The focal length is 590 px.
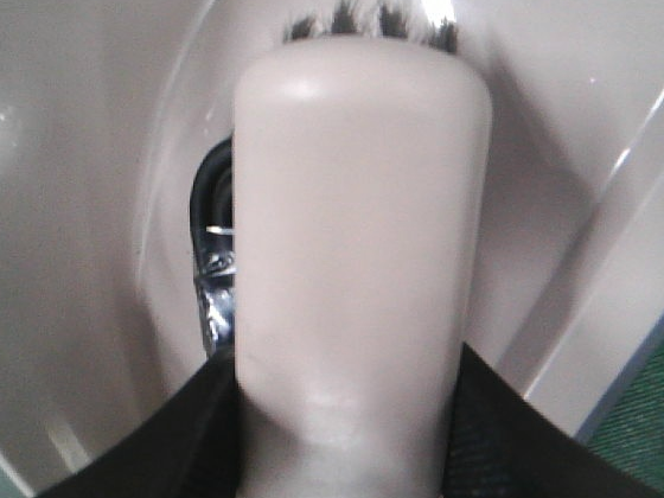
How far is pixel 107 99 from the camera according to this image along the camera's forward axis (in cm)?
16.1

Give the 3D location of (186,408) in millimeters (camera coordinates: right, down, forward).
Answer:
(-23, 25, 93)

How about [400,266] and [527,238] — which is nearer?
[400,266]

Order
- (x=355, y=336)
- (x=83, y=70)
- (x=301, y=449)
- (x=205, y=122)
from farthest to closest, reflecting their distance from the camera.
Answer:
(x=205, y=122) → (x=83, y=70) → (x=355, y=336) → (x=301, y=449)

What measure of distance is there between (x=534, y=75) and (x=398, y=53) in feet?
0.23

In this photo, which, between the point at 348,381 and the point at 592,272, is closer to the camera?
the point at 348,381

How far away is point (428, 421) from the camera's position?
0.350 ft

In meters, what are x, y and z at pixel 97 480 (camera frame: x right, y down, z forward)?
(-0.029, 0.029, 0.075)

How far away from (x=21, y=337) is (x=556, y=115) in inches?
6.28

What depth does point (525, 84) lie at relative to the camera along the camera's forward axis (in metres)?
0.15

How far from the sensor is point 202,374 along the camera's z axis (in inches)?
4.18

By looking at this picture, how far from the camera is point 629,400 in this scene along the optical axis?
0.514 feet

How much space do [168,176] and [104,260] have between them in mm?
33

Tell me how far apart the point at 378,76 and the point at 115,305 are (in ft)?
0.45

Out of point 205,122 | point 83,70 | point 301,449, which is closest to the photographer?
point 301,449

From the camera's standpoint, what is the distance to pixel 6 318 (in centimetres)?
16.8

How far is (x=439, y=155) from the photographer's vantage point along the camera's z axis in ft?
0.31

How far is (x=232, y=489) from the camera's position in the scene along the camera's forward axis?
104 mm

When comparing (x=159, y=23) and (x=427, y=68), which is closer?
(x=427, y=68)

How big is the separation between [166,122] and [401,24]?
0.08m

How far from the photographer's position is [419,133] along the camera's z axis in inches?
3.62

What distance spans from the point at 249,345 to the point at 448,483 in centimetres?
4.4

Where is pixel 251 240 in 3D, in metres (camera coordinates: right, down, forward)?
(-0.014, -0.002, 0.102)
